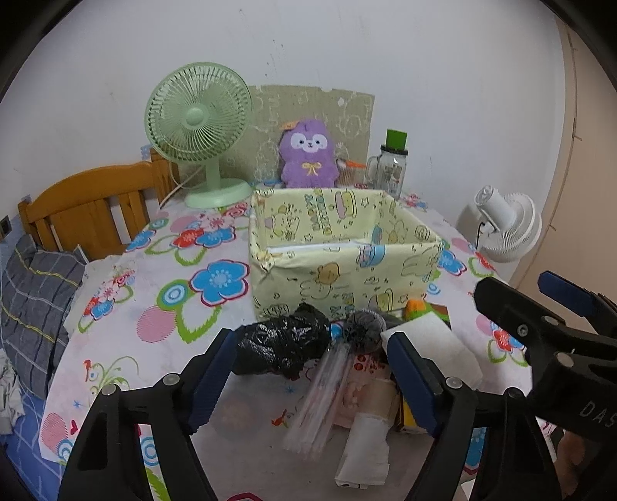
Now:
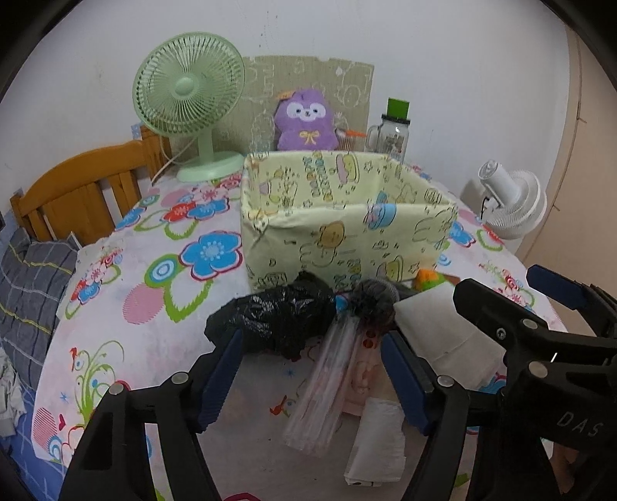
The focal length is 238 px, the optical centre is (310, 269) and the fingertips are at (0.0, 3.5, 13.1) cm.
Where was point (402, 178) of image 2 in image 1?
[395, 215]
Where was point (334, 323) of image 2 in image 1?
[329, 348]
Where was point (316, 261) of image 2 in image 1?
[314, 295]
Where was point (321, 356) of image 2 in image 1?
[316, 376]
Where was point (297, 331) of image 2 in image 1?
[297, 355]
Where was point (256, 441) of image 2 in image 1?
[259, 447]
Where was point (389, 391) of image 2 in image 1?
[375, 407]
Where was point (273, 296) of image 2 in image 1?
[277, 325]
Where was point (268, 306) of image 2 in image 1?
[272, 333]
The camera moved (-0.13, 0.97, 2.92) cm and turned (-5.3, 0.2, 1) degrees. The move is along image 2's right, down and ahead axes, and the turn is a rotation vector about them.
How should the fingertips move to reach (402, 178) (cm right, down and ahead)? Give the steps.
Match in image 1: (395, 215)
Lens distortion: too large to triangulate
Depth by eye ≈ 26.5 cm
Right of the camera ≈ 11.3 cm
Down from the camera ≈ -11.3 cm
From the fingertips = (right, down, depth) − fingertips = (11.3, -11.3, 26.5) − (0.0, 3.5, 13.1) = (11.3, -14.8, 13.4) cm
Between the fingers? no
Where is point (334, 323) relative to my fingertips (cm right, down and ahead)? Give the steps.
Match in image 1: (329, 348)
Lens distortion: small
With the camera's turn undone = (329, 348) rotated by (5.3, -0.2, -1) degrees = (329, 324)
Shift in x = 329 − 334 = -5 px, too small to triangulate
Depth by eye ≈ 17.7 cm
Right of the camera = (x − centre x) × depth / focal length = (334 − 310) × 17.7 / 238 = 1.8 cm
Down from the camera = (y − centre y) × depth / focal length = (323 − 269) × 17.7 / 238 = 4.0 cm
From the fingertips = (right, down, depth) − fingertips = (1.8, 4.0, 17.7) − (0.0, 3.5, 13.1) = (1.8, 0.5, 4.6) cm
Between the fingers? no
